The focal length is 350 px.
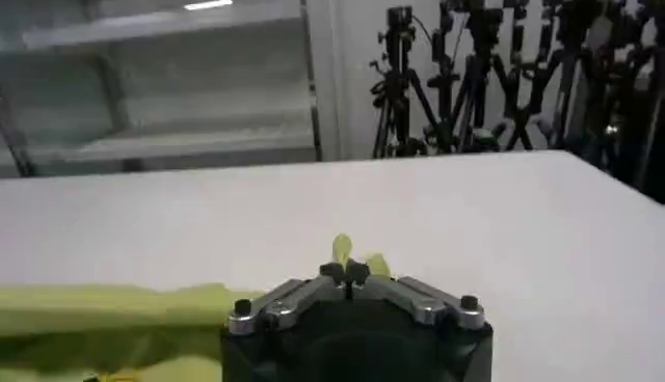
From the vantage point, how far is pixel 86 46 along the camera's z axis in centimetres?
130.8

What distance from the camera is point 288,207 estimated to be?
0.45 metres

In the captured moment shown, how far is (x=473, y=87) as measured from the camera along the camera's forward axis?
3.577 ft

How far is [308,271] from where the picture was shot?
0.32 meters

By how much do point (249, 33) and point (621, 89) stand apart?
1278 mm

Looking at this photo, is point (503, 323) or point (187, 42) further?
point (187, 42)

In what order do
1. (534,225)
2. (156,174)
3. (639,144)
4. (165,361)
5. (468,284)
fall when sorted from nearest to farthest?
(165,361) < (468,284) < (534,225) < (156,174) < (639,144)

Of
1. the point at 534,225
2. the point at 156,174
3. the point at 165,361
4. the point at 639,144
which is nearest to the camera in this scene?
the point at 165,361

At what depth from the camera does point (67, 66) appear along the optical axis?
1226 millimetres

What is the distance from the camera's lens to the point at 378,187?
0.48 metres

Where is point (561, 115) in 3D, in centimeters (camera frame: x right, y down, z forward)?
(69.3, -25.2, 105.0)

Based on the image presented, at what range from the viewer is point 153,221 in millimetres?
454

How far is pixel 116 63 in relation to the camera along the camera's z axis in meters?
1.40

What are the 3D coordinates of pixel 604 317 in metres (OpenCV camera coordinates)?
(0.189, 0.084, 0.240)

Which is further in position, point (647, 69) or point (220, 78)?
point (220, 78)

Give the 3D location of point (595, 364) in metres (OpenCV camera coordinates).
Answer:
(0.158, 0.102, 0.208)

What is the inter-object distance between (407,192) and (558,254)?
19.4 centimetres

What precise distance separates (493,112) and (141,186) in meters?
1.18

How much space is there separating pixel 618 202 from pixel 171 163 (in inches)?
60.55

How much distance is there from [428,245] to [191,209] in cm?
32.4

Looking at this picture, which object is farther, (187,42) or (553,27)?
(187,42)

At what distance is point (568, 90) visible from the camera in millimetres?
1037

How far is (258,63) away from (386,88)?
55.0 cm
